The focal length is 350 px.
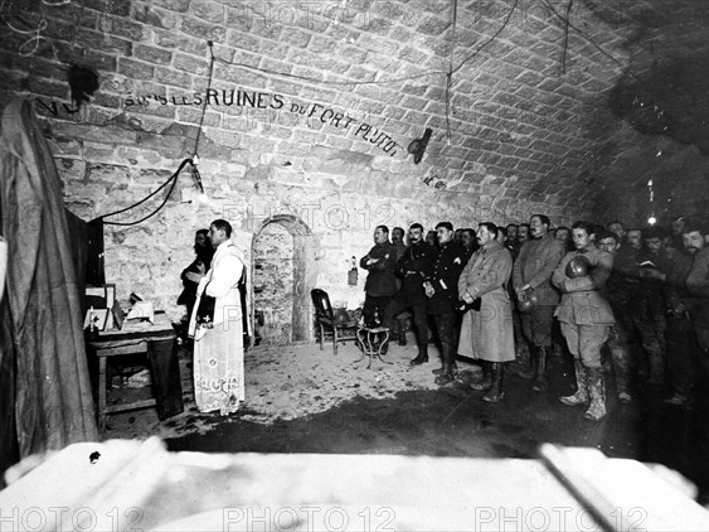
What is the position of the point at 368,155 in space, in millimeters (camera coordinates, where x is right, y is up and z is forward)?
(241, 1974, 6222)

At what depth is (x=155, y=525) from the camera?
78.7 inches

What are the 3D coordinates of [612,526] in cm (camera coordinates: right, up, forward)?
(137, -139, 188)

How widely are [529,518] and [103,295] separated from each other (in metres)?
4.59

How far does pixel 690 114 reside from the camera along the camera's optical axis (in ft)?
23.0

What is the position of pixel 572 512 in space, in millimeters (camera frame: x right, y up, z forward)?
(1267, -1435, 2056)

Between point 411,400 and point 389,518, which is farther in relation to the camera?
point 411,400

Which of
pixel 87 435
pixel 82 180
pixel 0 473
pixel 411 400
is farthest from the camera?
pixel 82 180

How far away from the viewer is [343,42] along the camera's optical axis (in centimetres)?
436

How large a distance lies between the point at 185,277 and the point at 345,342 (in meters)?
2.96

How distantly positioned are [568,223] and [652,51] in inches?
184

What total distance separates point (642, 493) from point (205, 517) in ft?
8.41

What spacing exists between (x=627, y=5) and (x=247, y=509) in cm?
666

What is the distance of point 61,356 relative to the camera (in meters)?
2.50

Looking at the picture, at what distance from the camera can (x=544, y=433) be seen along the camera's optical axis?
3.30 metres

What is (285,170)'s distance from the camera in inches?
235

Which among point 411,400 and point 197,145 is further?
point 197,145

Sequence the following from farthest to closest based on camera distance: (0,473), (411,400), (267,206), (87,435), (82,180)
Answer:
(267,206) → (82,180) → (411,400) → (87,435) → (0,473)

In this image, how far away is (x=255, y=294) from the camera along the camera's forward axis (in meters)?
6.43

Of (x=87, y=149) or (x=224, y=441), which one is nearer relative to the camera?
(x=224, y=441)

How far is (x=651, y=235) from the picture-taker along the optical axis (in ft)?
15.3

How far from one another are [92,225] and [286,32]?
3.57 meters

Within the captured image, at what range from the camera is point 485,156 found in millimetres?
7071
